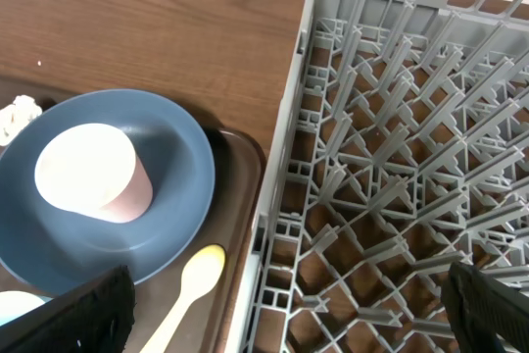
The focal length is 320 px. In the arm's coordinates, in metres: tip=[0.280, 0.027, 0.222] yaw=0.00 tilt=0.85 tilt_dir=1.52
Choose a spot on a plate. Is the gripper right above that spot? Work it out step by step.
Plate: pixel (58, 246)
Spot straight below the gripper: (270, 309)
Gap right in the image ≈ -0.205 m
Gap up in the image ≈ 0.055 m
Image right, in the arm's axes = (cos(yaw), sin(yaw)) = (cos(0.00), sin(0.00)) = (1.000, 0.000)
Image up, in the arm's axes = (-sin(yaw), cos(yaw)) = (0.000, 1.000)
Move = gap right × image right + gap up × image up = -0.205 × (1.000, 0.000) + 0.055 × (0.000, 1.000) = (-0.205, 0.055) m
New position = tip + move = (0.280, 0.027) + (-0.205, 0.055) = (0.075, 0.082) m
Distance to move = √((-0.205)² + 0.055²) = 0.212 m
Lined up (within 0.02 m)? 0.212 ≥ 0.02, so no
